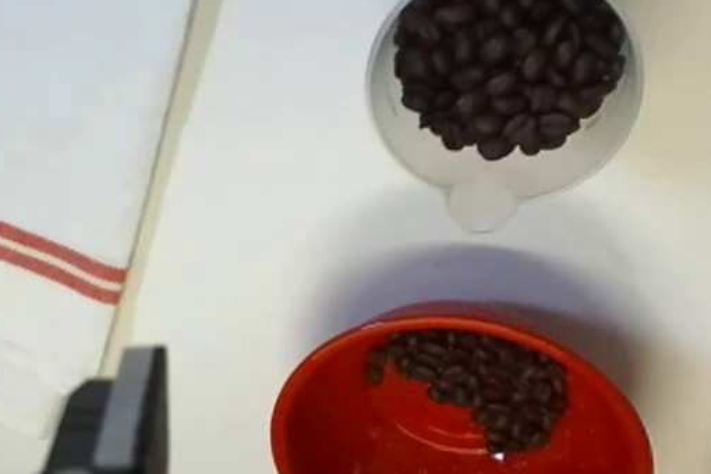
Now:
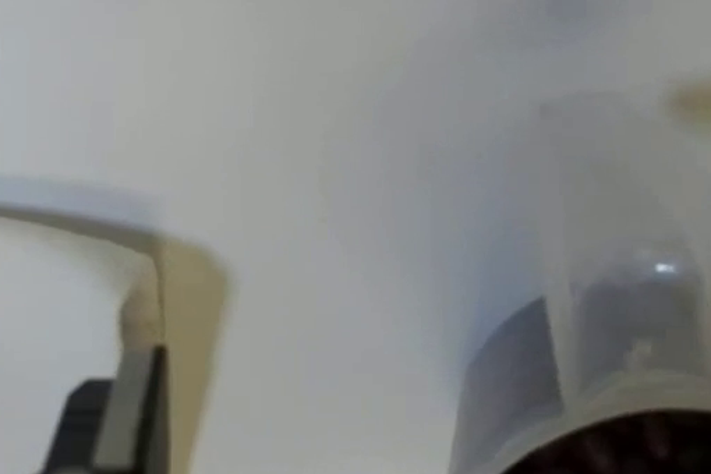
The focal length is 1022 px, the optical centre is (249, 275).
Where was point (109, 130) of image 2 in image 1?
out of view
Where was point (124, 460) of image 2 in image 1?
on the gripper
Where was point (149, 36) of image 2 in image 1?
out of view
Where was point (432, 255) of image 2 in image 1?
out of view
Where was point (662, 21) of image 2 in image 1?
out of view
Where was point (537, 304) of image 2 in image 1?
out of view
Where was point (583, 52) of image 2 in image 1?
out of view
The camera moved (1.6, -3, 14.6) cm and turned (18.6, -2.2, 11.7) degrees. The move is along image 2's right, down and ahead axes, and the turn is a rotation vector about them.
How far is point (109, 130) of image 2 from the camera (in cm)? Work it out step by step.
Same point in image 1: out of view, so can't triangulate
Depth by eye ≈ 25.3 cm
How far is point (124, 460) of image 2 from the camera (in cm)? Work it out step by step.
Same point in image 1: it moves with the camera, so can't triangulate
Depth by eye ≈ 12.3 cm
